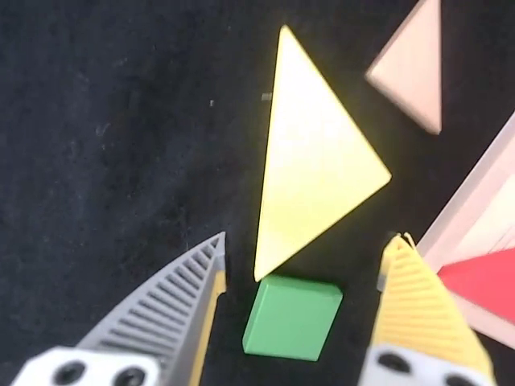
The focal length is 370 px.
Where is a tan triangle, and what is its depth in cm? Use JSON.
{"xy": [414, 68], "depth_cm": 13.0}
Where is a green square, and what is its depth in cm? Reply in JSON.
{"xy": [291, 315], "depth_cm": 15.1}
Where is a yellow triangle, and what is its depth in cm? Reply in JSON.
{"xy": [319, 160], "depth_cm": 13.5}
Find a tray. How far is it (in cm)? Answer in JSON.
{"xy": [475, 230], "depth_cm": 15.1}
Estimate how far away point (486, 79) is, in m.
0.13
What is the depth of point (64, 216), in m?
0.14
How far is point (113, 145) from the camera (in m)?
0.14
